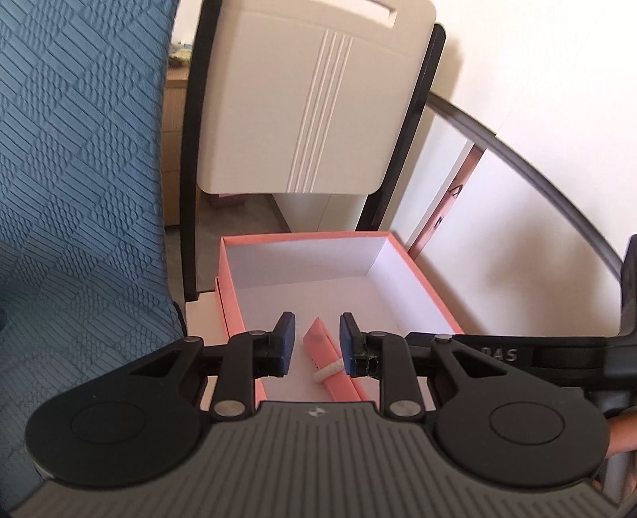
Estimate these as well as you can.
Find the white wall. Give the pixel, then the depth in m.
(517,199), 0.38m

Find a blue textured cushion and give the pixel.
(80,179)

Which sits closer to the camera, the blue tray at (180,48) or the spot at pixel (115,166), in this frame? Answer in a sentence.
I can't find the blue tray in this picture.

Estimate how far from the lens the spot at pixel (428,290) is. No need to be exact. Tell me briefly.
Roughly 0.44m from the viewpoint.

camera to the spot at pixel (377,184) distance pls
No need to be exact. Tell me briefly.
Maybe 0.50m.

